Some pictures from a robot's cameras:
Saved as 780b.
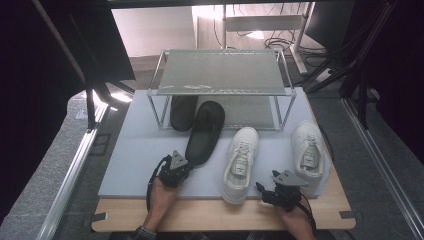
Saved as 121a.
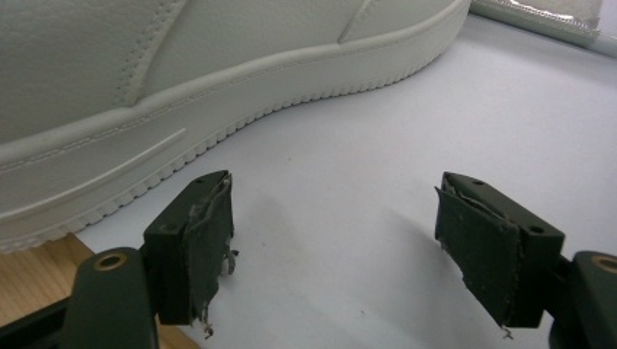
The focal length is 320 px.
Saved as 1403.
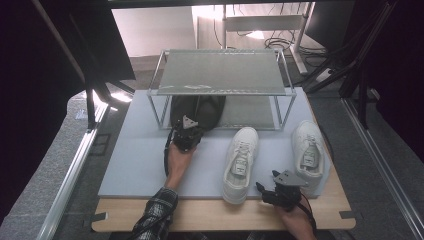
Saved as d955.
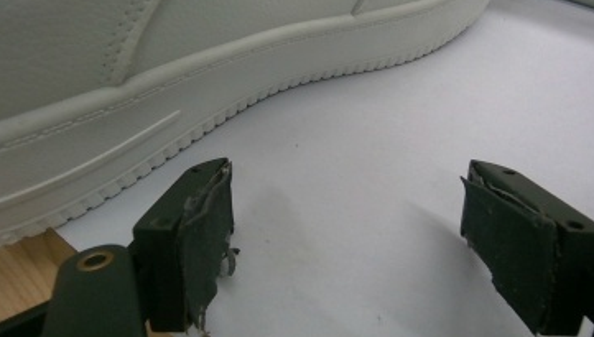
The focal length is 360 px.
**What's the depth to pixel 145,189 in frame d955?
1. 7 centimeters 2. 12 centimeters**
2

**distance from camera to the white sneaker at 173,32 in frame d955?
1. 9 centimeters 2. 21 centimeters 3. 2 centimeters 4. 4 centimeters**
1

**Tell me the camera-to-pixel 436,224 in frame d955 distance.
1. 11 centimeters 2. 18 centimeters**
1

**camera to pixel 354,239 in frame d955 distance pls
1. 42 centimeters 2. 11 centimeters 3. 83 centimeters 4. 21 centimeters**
2

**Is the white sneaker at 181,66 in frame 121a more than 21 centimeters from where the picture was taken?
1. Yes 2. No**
2

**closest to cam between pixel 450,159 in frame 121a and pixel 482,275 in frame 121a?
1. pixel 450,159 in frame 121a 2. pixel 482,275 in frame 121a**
2

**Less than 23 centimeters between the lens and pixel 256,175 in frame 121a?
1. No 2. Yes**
2

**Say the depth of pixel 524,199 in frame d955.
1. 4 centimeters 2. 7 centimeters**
2

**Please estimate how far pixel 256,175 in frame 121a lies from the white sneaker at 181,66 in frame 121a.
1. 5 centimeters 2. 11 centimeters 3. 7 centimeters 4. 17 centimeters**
1

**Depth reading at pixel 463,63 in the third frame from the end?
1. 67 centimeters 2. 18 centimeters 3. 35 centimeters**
2

